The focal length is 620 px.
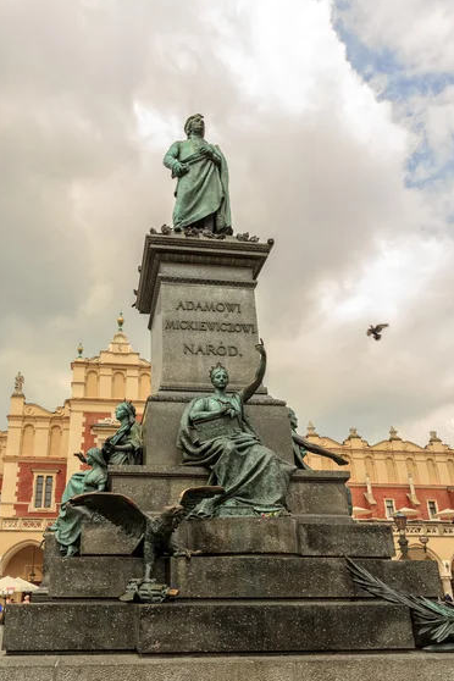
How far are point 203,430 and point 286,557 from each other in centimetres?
157

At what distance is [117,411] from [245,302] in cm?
195

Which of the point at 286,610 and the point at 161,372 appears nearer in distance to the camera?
the point at 286,610

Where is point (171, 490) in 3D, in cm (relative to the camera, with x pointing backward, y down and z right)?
(-558, 134, -50)

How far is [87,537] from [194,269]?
3.47 meters

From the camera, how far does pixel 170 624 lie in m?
4.12

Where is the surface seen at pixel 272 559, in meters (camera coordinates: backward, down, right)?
(-4.75, 1.67, 0.35)

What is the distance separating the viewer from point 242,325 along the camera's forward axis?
23.3 ft

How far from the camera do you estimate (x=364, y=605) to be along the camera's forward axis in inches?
175

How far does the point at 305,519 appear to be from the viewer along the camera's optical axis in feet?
18.2

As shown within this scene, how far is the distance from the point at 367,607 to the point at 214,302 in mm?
3798

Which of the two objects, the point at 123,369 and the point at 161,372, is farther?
the point at 123,369

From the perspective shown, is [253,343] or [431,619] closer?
[431,619]

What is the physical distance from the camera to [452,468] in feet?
146

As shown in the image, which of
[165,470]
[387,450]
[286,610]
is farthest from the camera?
[387,450]

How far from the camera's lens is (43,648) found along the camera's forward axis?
4267mm

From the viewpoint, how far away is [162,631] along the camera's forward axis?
410 cm

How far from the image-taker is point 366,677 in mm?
3899

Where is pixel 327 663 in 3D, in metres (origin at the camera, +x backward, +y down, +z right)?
(-3.90, 2.02, 0.63)

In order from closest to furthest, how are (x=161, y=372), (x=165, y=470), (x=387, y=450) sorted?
(x=165, y=470), (x=161, y=372), (x=387, y=450)

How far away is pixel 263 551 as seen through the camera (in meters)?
4.91

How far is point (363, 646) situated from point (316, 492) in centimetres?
171

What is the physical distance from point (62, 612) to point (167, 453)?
2030 millimetres
